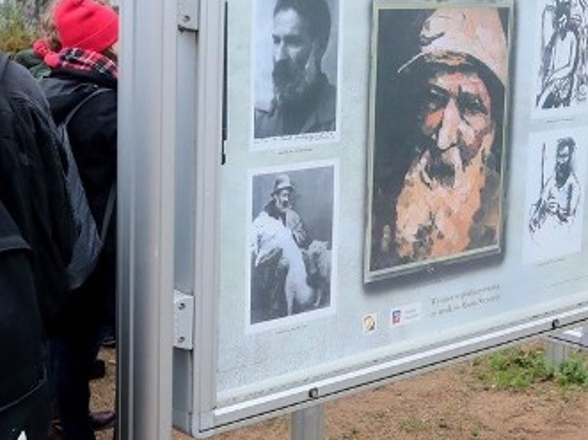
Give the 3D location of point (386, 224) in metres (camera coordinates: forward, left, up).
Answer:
(2.96, -0.20, -0.01)

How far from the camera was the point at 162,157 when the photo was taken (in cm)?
245

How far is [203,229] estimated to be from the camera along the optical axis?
8.29 feet

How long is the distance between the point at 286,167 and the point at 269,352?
0.37 m

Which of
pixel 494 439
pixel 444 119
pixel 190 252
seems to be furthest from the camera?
pixel 494 439

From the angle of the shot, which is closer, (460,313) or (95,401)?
(460,313)

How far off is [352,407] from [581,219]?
228cm

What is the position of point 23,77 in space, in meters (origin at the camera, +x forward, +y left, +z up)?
(3.27, 0.63, 0.34)

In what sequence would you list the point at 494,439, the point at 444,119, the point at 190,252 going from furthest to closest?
1. the point at 494,439
2. the point at 444,119
3. the point at 190,252

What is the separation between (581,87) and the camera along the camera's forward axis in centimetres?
342

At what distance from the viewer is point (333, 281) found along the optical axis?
9.43 feet

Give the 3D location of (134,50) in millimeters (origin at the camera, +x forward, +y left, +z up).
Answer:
(2444, 281, 300)

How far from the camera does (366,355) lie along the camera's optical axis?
2.99 m

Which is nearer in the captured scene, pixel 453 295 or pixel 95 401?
pixel 453 295

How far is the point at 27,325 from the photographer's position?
86.7 inches

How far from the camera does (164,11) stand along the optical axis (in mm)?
2393

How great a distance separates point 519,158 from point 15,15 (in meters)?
21.0

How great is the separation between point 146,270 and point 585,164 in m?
1.44

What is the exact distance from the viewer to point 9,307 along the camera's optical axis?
7.06ft

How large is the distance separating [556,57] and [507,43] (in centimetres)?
21

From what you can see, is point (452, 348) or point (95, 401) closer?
point (452, 348)

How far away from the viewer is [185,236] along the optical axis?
2.54 meters

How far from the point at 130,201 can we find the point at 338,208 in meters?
0.50
